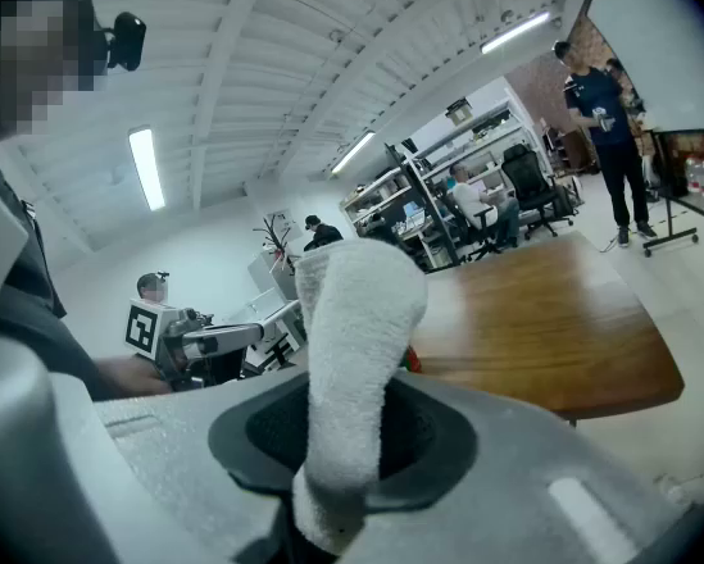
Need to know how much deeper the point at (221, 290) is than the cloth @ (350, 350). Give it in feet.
7.7 feet
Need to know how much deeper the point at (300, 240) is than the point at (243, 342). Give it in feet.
10.1 feet
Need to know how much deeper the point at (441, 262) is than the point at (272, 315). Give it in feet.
3.3 feet
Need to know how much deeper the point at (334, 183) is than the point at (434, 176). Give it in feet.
3.5 feet
